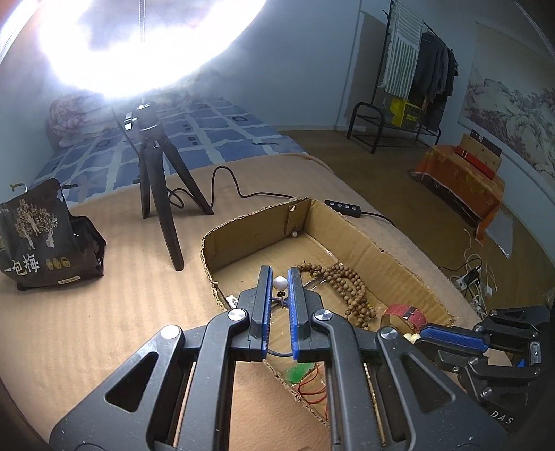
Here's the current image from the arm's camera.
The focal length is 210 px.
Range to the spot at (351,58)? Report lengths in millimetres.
1450 mm.
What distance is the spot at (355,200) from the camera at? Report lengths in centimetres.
It's about 42.0 cm away.
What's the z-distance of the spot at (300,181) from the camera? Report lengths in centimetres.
That's 44.1 cm.
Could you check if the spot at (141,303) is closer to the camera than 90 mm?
nope
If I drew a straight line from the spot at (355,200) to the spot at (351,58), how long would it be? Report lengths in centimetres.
182.8 cm
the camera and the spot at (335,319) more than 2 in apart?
yep
